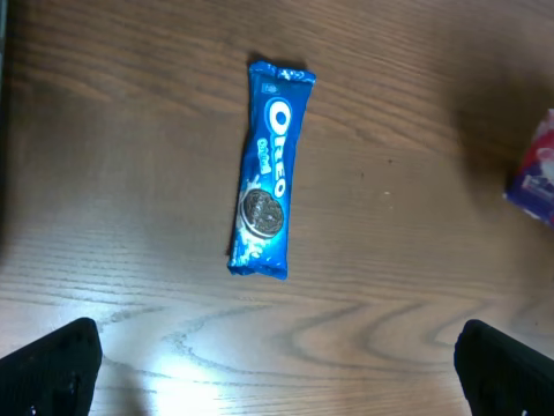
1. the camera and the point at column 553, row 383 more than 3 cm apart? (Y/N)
Y
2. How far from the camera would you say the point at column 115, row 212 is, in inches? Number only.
13.0
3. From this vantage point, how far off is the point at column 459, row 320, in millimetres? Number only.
473
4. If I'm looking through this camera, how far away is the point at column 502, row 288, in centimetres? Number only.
49.3
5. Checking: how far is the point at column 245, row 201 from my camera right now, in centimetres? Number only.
34.6
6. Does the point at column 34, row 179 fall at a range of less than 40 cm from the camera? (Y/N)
Y
